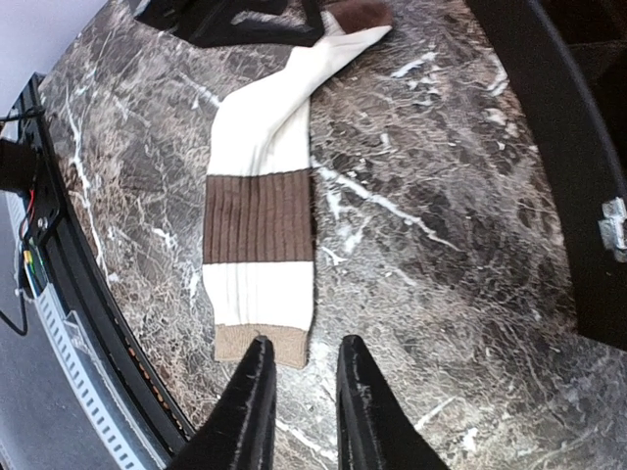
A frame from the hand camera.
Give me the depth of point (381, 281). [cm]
Around 20.9 centimetres
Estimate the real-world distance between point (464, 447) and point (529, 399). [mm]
Around 55 millimetres
